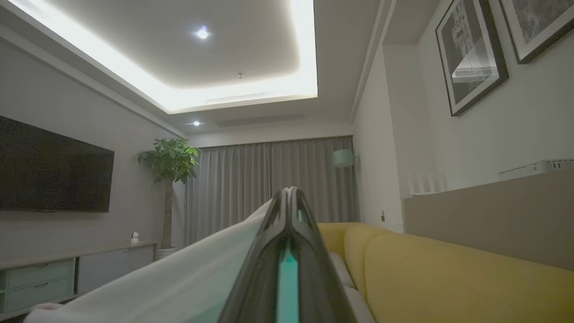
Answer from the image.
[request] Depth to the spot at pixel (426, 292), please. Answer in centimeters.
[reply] It's roughly 57.0 centimeters from the lens.
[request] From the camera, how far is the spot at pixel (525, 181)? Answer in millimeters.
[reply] Roughly 592 millimeters.
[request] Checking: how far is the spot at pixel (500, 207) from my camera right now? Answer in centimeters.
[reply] The camera is 68.4 centimeters from the spot at pixel (500, 207).
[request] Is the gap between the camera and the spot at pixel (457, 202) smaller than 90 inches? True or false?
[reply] true
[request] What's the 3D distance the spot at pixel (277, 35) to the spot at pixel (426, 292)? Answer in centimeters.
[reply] Close to 241.0 centimeters.
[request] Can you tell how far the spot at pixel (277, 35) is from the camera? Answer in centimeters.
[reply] Estimated at 218.0 centimeters.
